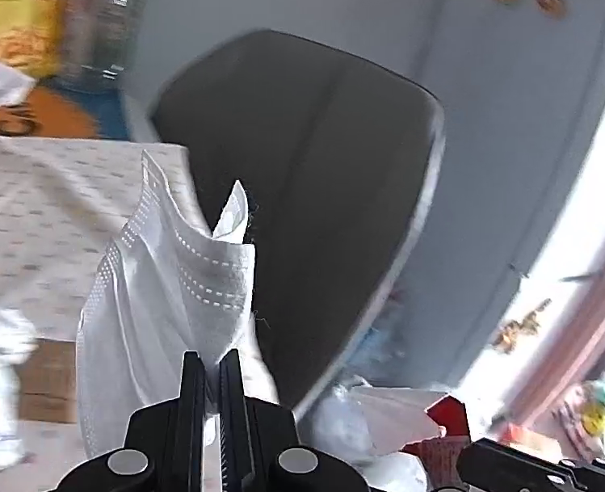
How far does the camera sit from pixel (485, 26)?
Depth: 997 millimetres.
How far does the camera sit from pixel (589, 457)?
Depth: 1347 millimetres.
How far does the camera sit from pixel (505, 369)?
Depth: 1200 millimetres.
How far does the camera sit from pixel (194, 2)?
Depth: 930 millimetres.
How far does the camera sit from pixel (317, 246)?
Depth: 737 millimetres.
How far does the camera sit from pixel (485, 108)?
Depth: 1035 millimetres.
